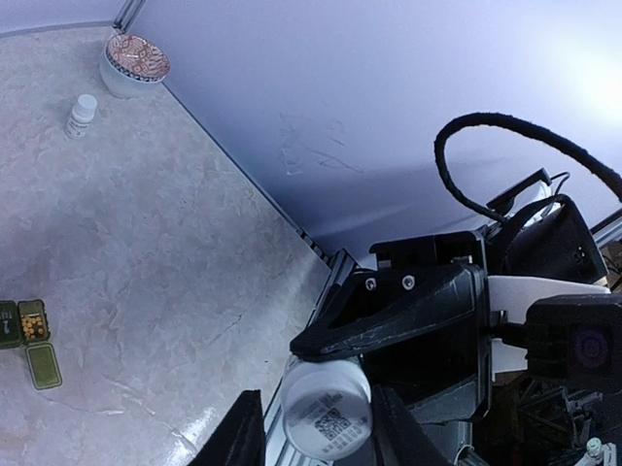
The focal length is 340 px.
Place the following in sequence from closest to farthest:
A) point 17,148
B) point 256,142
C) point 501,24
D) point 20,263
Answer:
point 20,263, point 17,148, point 501,24, point 256,142

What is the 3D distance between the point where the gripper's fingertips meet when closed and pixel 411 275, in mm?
74

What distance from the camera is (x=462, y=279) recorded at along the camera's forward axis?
132 mm

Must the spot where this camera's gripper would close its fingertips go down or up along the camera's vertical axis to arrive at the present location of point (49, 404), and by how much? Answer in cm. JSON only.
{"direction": "down", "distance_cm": 10.5}

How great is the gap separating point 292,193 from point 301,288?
0.745 ft

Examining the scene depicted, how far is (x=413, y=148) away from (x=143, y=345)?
1.760ft

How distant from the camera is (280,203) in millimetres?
732

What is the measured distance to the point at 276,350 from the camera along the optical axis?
1.517 ft

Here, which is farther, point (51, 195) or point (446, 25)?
point (446, 25)

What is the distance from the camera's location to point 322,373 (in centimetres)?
9.2

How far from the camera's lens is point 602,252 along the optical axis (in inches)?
20.88

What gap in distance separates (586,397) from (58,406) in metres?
3.562

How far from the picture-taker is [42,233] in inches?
11.68

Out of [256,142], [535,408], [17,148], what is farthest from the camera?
[535,408]

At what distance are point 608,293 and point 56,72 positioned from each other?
66.5cm

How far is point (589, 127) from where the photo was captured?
47.0 centimetres

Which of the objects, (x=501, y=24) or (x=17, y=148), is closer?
(x=17, y=148)

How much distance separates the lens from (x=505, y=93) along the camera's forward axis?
0.503 m

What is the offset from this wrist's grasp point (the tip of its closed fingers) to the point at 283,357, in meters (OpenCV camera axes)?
(-0.042, 0.125, 0.369)

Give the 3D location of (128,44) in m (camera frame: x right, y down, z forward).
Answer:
(-0.314, -0.325, 0.468)

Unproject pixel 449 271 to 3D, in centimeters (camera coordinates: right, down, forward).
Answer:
(5.7, 1.6, 13.5)

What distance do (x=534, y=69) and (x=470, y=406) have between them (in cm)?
58.8

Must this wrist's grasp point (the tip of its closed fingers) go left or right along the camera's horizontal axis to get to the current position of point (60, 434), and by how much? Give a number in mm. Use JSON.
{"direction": "left", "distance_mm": 228}

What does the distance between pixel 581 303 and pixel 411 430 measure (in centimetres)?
8.1

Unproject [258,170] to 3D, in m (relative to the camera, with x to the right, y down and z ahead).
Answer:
(-0.114, -0.133, 0.712)

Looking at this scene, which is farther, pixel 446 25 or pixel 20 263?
pixel 446 25

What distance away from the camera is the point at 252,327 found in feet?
1.490
